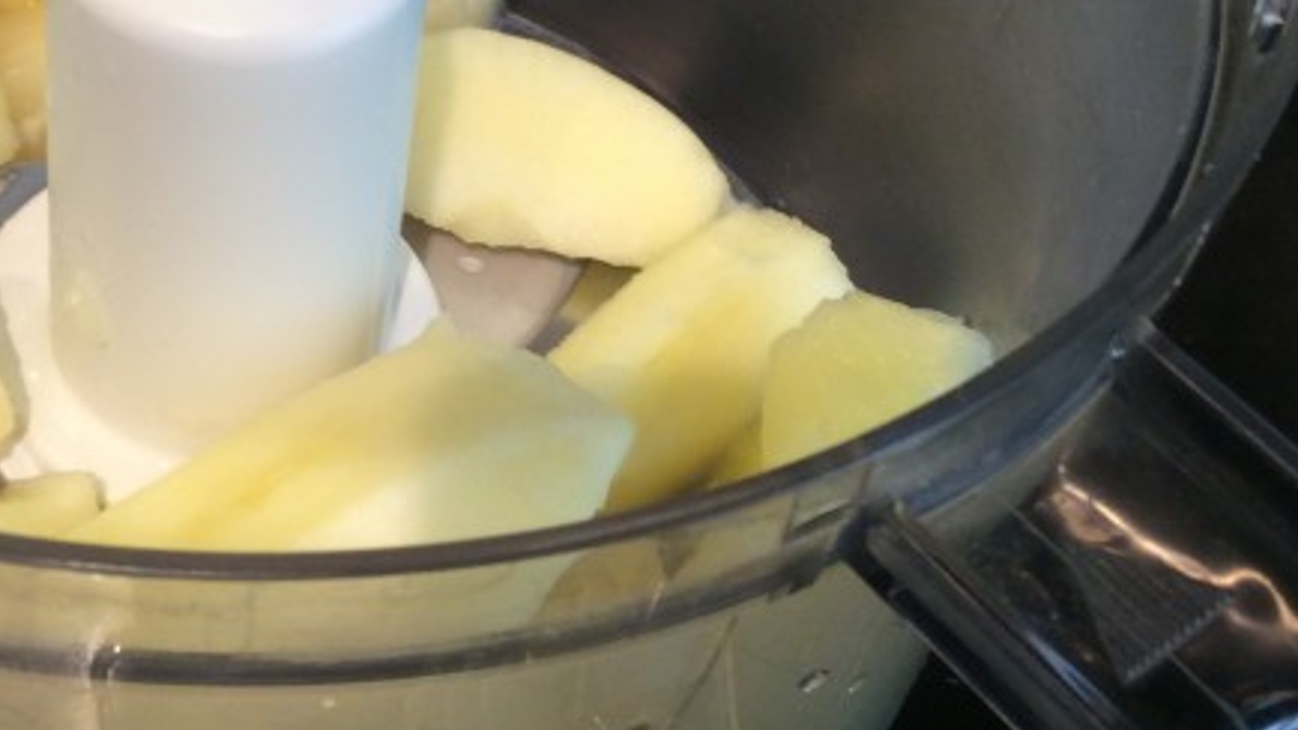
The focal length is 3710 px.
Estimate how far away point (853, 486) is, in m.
0.313
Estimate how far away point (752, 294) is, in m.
0.400
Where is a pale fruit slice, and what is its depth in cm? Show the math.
Pixel: (387, 456)
Endpoints: (76, 534), (626, 420)
Size in pixels = sqrt((626 - 76)^2 + (534 - 420)^2) = 562 px
Real size: about 5.2 cm
Depth = focal length * real size / size in pixels = 3710 * 5.2 / 562 = 34.3 cm
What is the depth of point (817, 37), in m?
0.456
